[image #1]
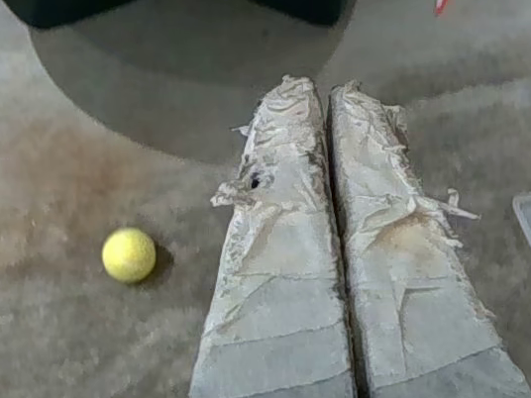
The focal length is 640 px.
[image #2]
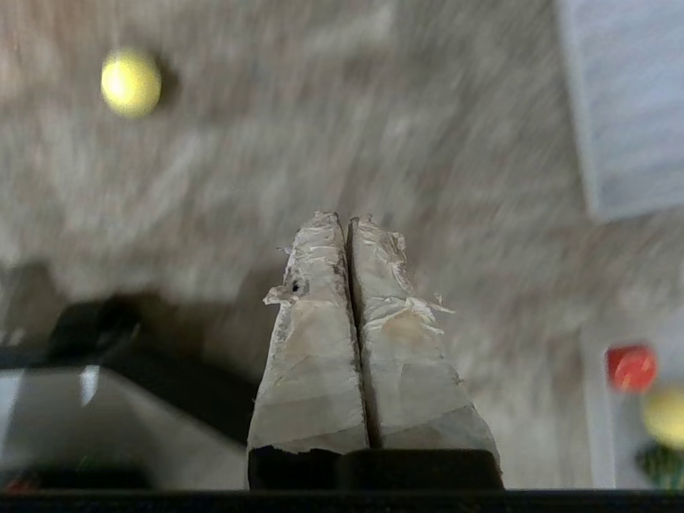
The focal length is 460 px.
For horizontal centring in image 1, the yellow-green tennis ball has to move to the right.
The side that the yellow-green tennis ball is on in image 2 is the left.
